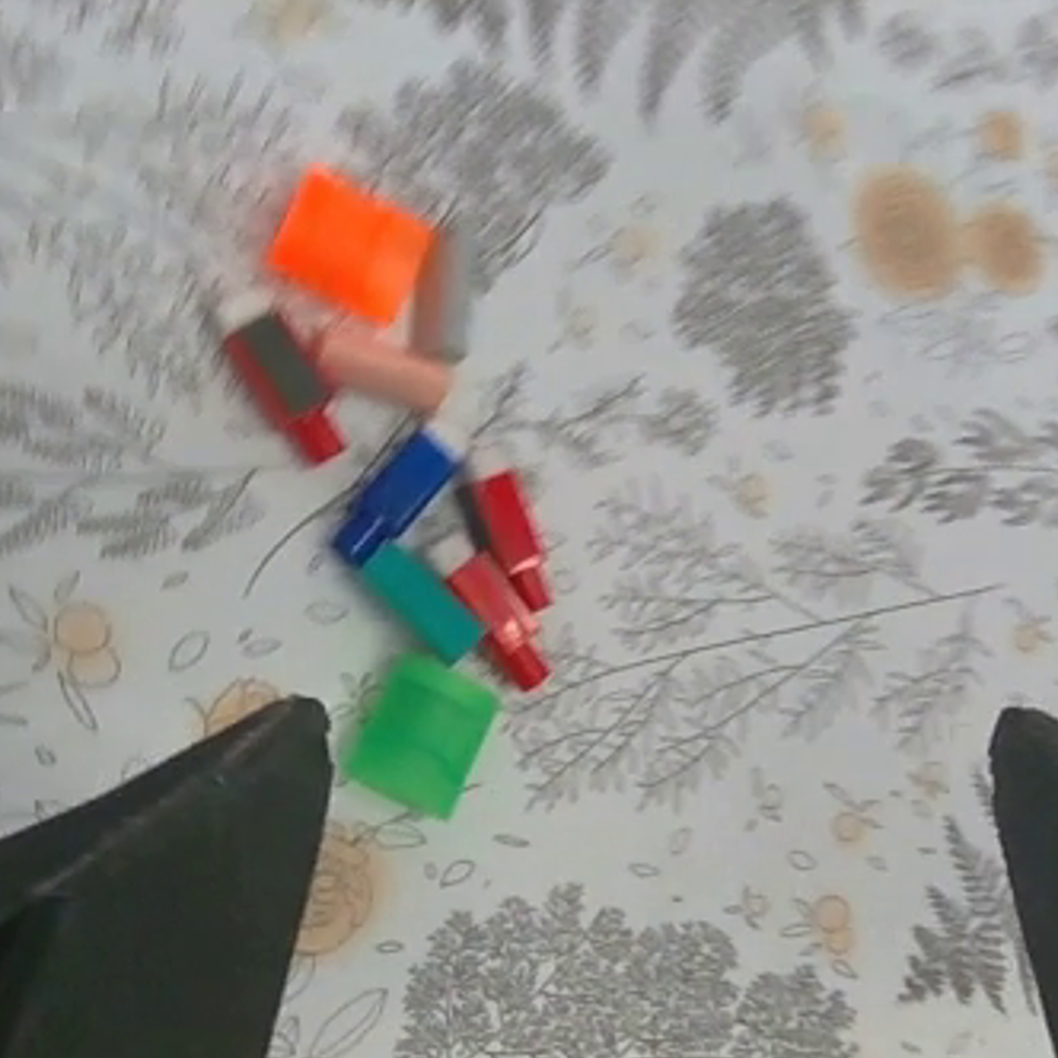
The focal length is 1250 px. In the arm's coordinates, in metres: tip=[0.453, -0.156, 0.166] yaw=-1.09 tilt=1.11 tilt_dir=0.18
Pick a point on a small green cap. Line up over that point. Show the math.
Small green cap: pixel (415, 753)
Where the gripper would land: (316, 745)
Gap right in the image ≈ 0.020 m
Gap up in the image ≈ -0.001 m
Image right, in the arm's axes = (cos(yaw), sin(yaw)) = (cos(-1.09), sin(-1.09)) = (0.462, -0.887)
Image up, in the arm's axes = (-sin(yaw), cos(yaw)) = (0.887, 0.462)
Move = gap right * image right + gap up * image up = 0.020 * (0.462, -0.887) + (-0.001) * (0.887, 0.462) = (0.008, -0.018) m
Goal = tip + move = (0.453, -0.156) + (0.008, -0.018) = (0.461, -0.174) m
Distance to move = sqrt(0.008^2 + (-0.018)^2) = 0.01970 m
Lined up already (within 0.02 m)? 0.01970 < 0.02, so yes
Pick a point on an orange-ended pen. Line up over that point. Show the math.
Orange-ended pen: pixel (364, 364)
Where the gripper would land: (316, 745)
Gap right in the image ≈ 0.004 m
Gap up in the image ≈ 0.085 m
Image right, in the arm's axes = (cos(yaw), sin(yaw)) = (cos(-1.09), sin(-1.09)) = (0.462, -0.887)
Image up, in the arm's axes = (-sin(yaw), cos(yaw)) = (0.887, 0.462)
Move = gap right * image right + gap up * image up = 0.004 * (0.462, -0.887) + 0.085 * (0.887, 0.462) = (0.077, 0.036) m
Goal = tip + move = (0.453, -0.156) + (0.077, 0.036) = (0.530, -0.120) m
Distance to move = sqrt(0.077^2 + 0.036^2) = 0.085 m
Lined up already (within 0.02 m)? 0.085 >= 0.02, so no
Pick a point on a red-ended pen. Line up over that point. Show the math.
Red-ended pen: pixel (498, 508)
Where the gripper would land: (316, 745)
Gap right in the image ≈ 0.035 m
Gap up in the image ≈ 0.055 m
Image right, in the arm's axes = (cos(yaw), sin(yaw)) = (cos(-1.09), sin(-1.09)) = (0.462, -0.887)
Image up, in the arm's axes = (-sin(yaw), cos(yaw)) = (0.887, 0.462)
Move = gap right * image right + gap up * image up = 0.035 * (0.462, -0.887) + 0.055 * (0.887, 0.462) = (0.065, -0.006) m
Goal = tip + move = (0.453, -0.156) + (0.065, -0.006) = (0.518, -0.162) m
Distance to move = sqrt(0.065^2 + (-0.006)^2) = 0.065 m
Lined up already (within 0.02 m)? 0.065 >= 0.02, so no
